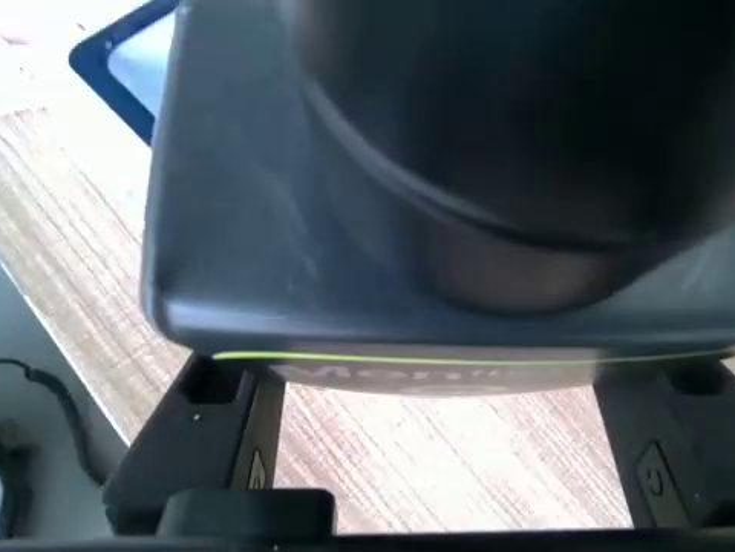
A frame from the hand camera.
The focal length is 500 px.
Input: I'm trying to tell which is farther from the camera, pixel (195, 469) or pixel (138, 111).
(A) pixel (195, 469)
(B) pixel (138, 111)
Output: (B)
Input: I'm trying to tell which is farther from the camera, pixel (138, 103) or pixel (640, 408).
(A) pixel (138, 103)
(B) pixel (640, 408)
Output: (A)
